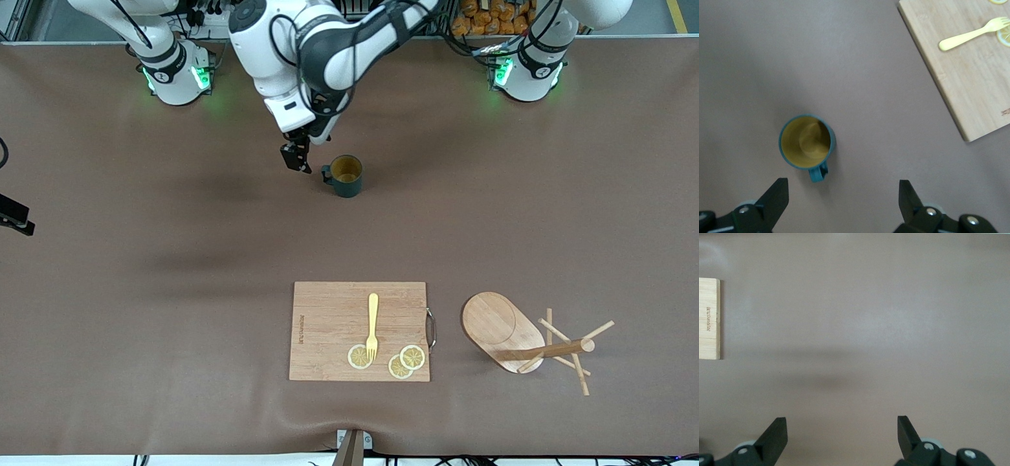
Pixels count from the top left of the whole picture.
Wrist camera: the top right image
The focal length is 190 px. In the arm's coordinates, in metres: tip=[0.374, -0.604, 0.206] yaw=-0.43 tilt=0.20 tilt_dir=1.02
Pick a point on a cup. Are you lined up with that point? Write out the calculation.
Cup: pixel (806, 141)
Where the gripper would land: (848, 162)
Gap right in the picture ≈ -0.084 m
Gap up in the picture ≈ 0.043 m
Picture right, in the arm's axes = (cos(yaw), sin(yaw)) = (cos(-0.43), sin(-0.43)) = (0.909, -0.417)
Picture up, in the arm's axes = (-sin(yaw), cos(yaw)) = (0.417, 0.909)
Move = gap right × picture right + gap up × picture up = -0.084 × (0.909, -0.417) + 0.043 × (0.417, 0.909) = (-0.058, 0.074) m
New position = tip + move = (0.374, -0.604) + (-0.058, 0.074) = (0.316, -0.530) m
Distance to move = √((-0.058)² + 0.074²) = 0.094 m
Lined up (within 0.02 m)? 0.094 ≥ 0.02, so no
